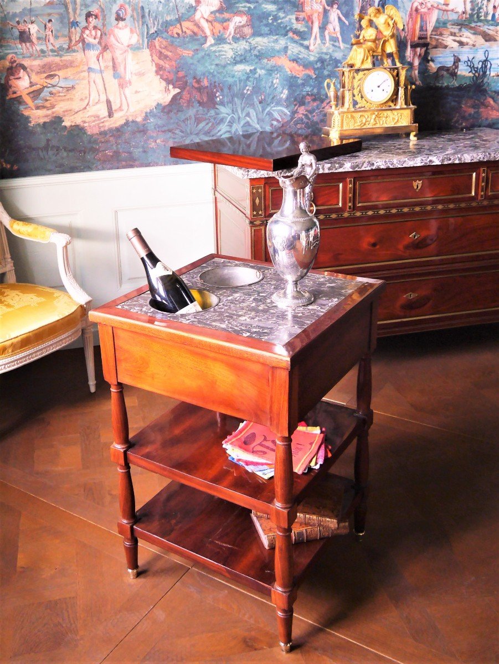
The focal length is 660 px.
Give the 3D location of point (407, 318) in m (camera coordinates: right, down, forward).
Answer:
(0.95, -0.08, 4.00)

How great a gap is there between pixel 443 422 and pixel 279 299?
1681mm

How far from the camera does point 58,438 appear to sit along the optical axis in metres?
3.38

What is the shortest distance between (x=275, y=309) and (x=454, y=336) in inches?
105

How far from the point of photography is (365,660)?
2.11 m

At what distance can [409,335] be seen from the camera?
14.7ft

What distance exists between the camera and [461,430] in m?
3.37

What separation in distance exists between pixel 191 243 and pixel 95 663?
2844 mm

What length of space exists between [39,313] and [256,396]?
71.1 inches

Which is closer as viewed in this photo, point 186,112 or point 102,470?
point 102,470

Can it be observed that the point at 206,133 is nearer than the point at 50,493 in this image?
No

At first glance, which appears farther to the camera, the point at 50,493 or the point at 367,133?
the point at 367,133

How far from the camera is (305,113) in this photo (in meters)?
4.24

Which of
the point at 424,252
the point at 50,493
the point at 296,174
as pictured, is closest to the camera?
the point at 296,174

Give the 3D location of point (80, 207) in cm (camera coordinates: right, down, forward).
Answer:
(-105, -78, 414)

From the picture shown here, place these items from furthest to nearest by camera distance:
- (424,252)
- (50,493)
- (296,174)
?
1. (424,252)
2. (50,493)
3. (296,174)

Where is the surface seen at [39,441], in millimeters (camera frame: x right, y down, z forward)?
(-1061, 556, 3355)

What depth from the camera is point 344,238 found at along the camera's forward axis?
371cm

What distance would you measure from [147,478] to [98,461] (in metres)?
0.29

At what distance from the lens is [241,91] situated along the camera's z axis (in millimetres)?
4117

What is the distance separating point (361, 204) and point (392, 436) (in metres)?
1.28

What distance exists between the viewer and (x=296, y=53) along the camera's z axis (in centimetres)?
410

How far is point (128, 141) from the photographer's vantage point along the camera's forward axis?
13.4ft
